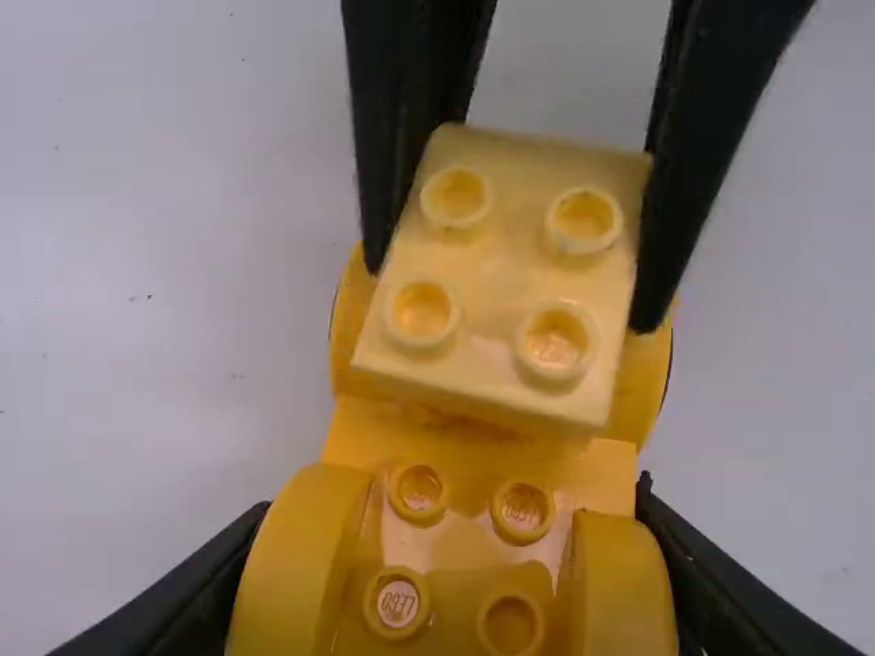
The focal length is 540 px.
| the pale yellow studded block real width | 3.3 centimeters |
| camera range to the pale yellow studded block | 6.9 centimeters |
